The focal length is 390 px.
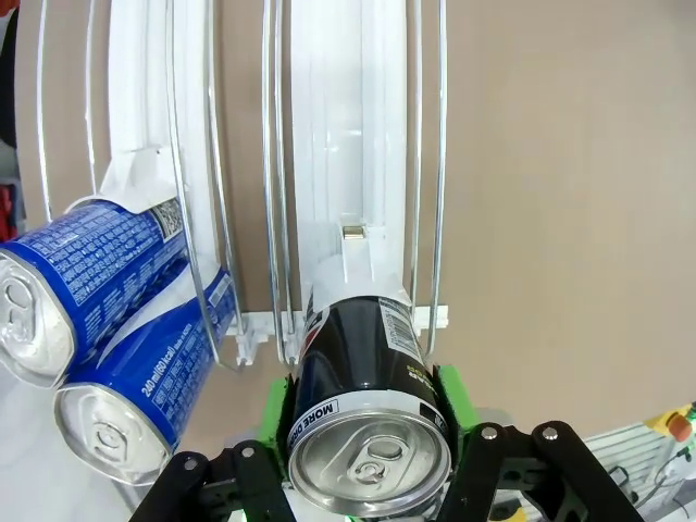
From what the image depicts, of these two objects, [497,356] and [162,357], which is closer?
[162,357]

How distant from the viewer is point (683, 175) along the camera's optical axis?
0.237m

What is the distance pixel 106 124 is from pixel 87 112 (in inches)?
0.70

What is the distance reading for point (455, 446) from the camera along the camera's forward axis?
0.110 meters

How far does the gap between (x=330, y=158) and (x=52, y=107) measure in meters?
0.196

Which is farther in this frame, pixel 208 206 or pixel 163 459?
pixel 208 206

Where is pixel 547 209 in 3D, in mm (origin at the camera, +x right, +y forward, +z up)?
(130, 242, 48)

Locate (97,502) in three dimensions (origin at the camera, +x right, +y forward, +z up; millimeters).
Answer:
(-1203, 1335, -1032)

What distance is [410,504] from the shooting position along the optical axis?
116 mm

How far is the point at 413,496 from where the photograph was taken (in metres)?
0.117

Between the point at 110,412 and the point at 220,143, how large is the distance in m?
0.160

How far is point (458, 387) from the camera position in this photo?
0.125 metres

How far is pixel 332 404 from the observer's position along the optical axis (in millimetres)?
111

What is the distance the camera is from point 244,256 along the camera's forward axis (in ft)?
0.781

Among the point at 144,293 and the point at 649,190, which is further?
the point at 649,190

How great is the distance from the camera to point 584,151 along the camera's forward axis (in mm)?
228

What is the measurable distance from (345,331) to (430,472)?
5.9 cm

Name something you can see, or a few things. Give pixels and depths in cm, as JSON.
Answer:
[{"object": "white pusher", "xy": [353, 255], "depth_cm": 20.1}]
